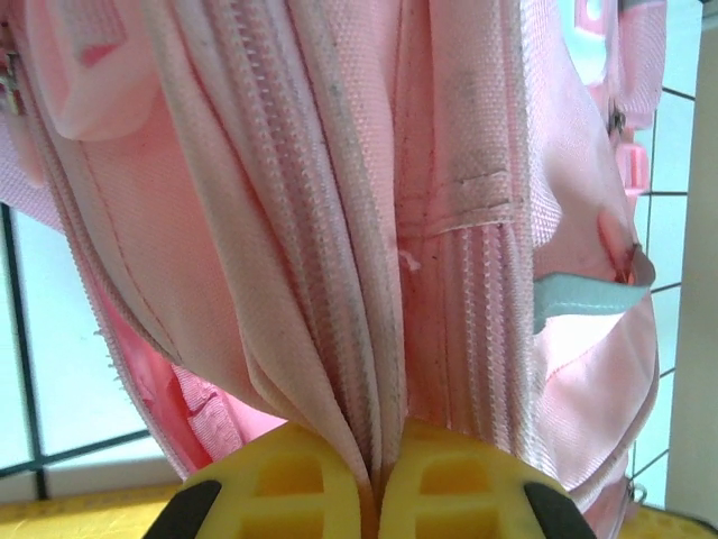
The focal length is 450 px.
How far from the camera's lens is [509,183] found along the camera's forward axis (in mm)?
70

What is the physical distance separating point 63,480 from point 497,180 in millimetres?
191

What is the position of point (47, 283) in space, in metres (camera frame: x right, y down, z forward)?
(-0.112, 0.004, 0.159)

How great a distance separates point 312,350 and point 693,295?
62.9 cm

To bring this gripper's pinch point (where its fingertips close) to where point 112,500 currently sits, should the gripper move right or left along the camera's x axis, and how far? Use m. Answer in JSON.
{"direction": "left", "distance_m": 0.098}

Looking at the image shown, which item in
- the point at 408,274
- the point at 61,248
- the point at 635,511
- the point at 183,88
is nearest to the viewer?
the point at 183,88

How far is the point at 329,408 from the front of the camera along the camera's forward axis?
6.6 cm

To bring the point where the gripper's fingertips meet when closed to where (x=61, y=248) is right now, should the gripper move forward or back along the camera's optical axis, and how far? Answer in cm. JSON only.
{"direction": "forward", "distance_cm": 6.7}

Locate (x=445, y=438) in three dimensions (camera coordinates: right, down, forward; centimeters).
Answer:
(1.5, 2.9, 7.7)

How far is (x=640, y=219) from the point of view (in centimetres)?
42.6

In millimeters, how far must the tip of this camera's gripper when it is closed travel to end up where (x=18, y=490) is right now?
148

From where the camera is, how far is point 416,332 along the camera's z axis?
0.262 ft

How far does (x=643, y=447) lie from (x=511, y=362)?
1.732ft

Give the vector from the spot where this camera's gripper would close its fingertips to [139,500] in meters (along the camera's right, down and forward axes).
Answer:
(-0.089, 0.058, 0.084)

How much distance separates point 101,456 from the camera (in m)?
0.175

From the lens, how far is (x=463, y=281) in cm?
7.3

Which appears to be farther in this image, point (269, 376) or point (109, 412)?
point (109, 412)

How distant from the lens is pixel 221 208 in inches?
2.46

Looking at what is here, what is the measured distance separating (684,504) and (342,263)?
29.45 inches

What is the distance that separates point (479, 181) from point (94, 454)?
0.182 meters

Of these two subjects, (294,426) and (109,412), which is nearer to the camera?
(294,426)

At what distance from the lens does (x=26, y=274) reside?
0.155 metres

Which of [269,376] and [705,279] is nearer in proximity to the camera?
[269,376]

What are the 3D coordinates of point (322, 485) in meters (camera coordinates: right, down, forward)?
(-0.005, 0.031, 0.064)

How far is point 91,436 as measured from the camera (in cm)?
17.2

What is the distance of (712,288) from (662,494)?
25.6 centimetres

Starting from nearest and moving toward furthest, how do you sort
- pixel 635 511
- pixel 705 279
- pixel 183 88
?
pixel 183 88
pixel 635 511
pixel 705 279
